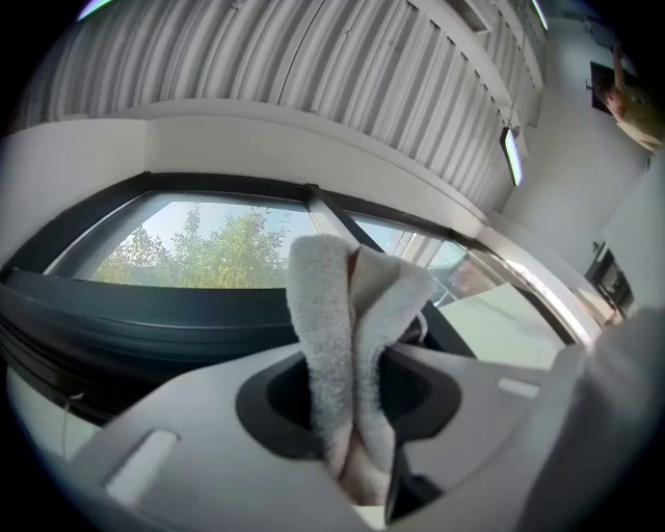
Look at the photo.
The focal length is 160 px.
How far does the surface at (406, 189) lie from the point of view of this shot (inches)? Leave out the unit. 46.0
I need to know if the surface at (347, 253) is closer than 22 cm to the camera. yes
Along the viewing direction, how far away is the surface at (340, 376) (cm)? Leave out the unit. 7.5
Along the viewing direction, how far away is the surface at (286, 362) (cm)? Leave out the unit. 6.9
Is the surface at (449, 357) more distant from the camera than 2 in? yes
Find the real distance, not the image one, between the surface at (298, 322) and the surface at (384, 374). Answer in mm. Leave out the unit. 58
